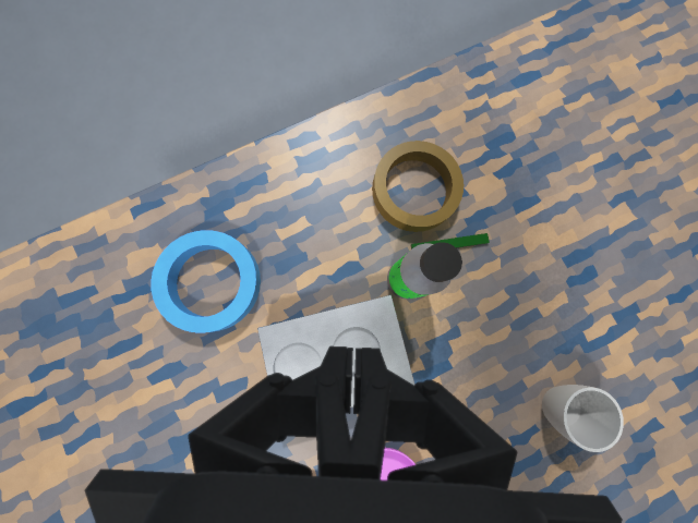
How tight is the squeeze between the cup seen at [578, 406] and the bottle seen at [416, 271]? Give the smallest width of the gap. roughly 0.167 m
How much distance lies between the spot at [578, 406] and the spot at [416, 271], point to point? roughly 0.265 m
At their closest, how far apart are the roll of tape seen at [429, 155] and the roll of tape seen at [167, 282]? roughly 0.153 m
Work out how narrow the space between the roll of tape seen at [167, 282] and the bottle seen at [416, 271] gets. roughly 0.143 m
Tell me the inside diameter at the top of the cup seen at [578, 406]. roughly 0.054 m
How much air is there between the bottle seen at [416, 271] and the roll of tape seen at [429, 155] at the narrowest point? roughly 0.034 m
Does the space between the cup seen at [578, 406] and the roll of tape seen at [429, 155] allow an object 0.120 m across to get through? yes
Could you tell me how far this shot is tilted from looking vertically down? roughly 9 deg
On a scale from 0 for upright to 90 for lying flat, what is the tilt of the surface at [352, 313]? roughly 90 deg
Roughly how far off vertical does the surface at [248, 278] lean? roughly 90 deg
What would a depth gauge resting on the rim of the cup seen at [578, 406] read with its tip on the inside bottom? roughly 0.046 m
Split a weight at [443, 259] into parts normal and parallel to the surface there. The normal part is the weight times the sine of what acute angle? roughly 90 deg
